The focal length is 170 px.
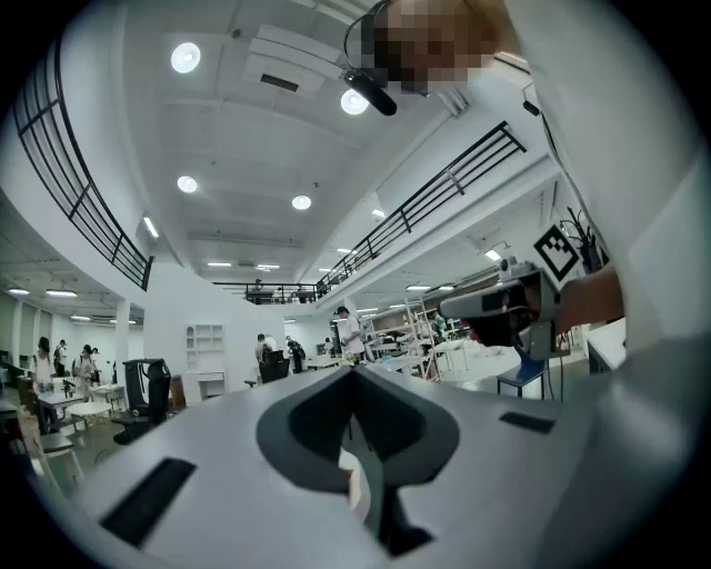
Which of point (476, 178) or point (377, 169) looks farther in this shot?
point (377, 169)

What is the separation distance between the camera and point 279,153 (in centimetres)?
374.5

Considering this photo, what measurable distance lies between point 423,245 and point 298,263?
7726 millimetres

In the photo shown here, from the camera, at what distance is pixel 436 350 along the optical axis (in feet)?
11.309

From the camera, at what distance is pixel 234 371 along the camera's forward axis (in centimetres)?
349.2

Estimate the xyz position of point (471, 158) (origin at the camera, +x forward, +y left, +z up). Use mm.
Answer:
(2306, -2157, 2340)

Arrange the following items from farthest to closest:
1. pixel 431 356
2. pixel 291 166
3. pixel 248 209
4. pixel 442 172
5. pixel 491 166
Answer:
pixel 248 209 > pixel 291 166 > pixel 431 356 > pixel 442 172 > pixel 491 166

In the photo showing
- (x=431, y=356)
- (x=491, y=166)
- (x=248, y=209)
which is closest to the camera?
(x=491, y=166)

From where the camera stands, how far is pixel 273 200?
5295 mm

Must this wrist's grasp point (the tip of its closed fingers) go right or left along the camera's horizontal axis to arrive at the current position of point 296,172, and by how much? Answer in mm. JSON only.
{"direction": "left", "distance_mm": 1814}

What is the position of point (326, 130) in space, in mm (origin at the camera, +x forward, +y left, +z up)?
(3379, 742, 3942)

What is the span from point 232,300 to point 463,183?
6.114 m

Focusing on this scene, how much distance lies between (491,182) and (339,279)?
18.191 ft

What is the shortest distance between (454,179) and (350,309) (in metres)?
4.250

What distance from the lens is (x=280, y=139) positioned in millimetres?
3357

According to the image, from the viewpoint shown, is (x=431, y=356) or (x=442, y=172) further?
(x=431, y=356)

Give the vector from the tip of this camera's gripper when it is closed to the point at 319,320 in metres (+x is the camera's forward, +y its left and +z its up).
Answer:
(7.563, 1.679, -1.649)

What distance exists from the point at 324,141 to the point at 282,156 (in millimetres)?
1251

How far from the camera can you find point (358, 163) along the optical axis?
444.8 centimetres

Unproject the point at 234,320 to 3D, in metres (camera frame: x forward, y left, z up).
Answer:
(3.957, 3.266, -0.989)

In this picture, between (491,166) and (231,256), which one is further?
(231,256)

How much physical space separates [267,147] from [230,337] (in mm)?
5164

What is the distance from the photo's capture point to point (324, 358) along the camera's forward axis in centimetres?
340.9

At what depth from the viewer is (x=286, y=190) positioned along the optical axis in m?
5.010

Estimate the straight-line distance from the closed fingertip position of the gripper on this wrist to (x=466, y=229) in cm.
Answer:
315.9

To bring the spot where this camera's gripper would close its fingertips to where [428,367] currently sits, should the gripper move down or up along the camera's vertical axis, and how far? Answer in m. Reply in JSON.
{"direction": "down", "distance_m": 1.698}

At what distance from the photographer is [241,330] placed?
3.991m
